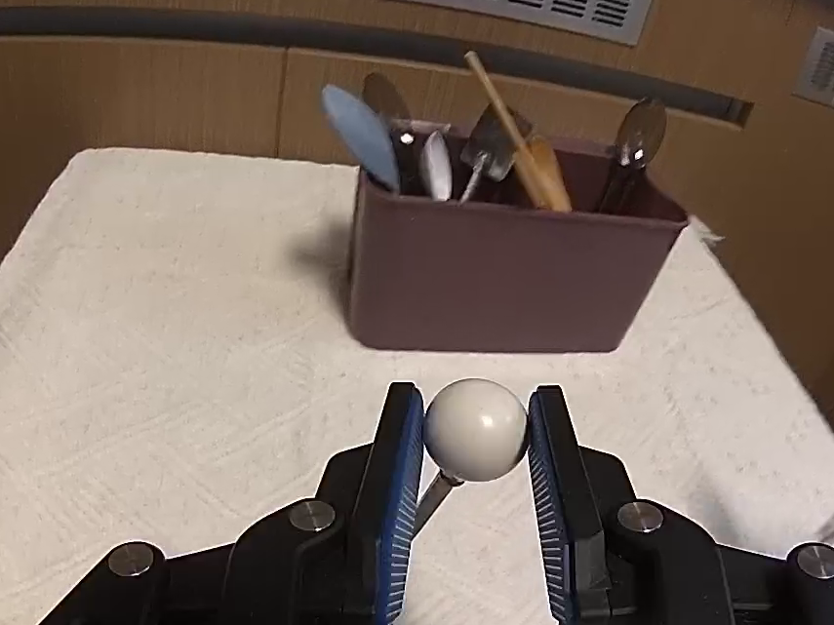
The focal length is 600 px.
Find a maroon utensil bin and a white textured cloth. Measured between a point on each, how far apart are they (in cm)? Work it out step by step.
Maroon utensil bin: pixel (498, 275), depth ≈ 32.0 cm
White textured cloth: pixel (163, 376), depth ≈ 28.0 cm
Difference across the image ≈ 18.4 cm
Depth difference = 32.0 − 28.0 = 4.0 cm
Total distance = √(difference across the image² + depth difference²) = √(18.4² + 4.0²) = 18.8 cm
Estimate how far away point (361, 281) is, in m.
0.32
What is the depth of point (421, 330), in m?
0.34
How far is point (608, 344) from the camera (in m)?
0.38
